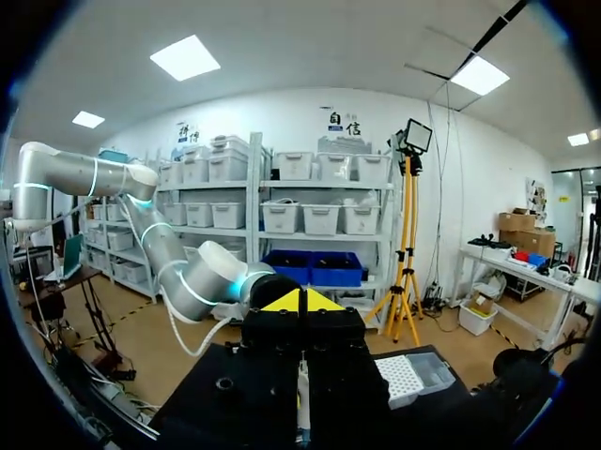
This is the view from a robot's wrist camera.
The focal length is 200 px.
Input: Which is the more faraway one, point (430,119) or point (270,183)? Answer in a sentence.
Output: The farther one is point (430,119).
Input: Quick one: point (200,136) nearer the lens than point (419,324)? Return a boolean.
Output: false
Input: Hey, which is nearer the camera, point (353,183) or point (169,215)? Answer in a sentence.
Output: I'd say point (353,183).
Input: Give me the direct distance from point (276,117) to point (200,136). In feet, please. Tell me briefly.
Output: roughly 3.4 ft
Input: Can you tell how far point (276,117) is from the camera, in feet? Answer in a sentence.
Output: It's 6.8 ft away.
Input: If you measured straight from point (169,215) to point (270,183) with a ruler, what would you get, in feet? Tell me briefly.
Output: approx 3.9 ft
